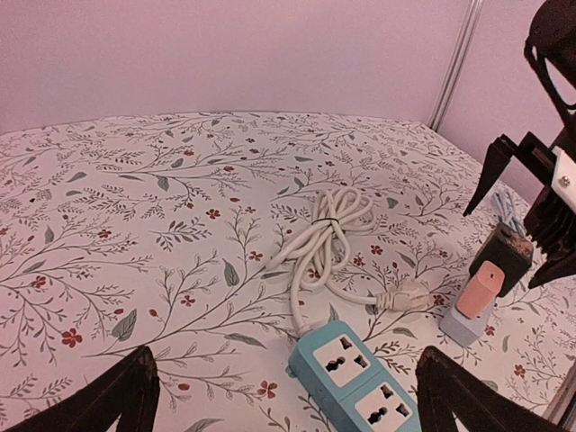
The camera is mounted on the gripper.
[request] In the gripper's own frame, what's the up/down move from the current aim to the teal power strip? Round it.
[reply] Down by 10 centimeters
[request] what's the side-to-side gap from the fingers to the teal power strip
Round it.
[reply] Right by 5 centimeters
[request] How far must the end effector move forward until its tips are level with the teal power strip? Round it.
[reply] 5 centimeters
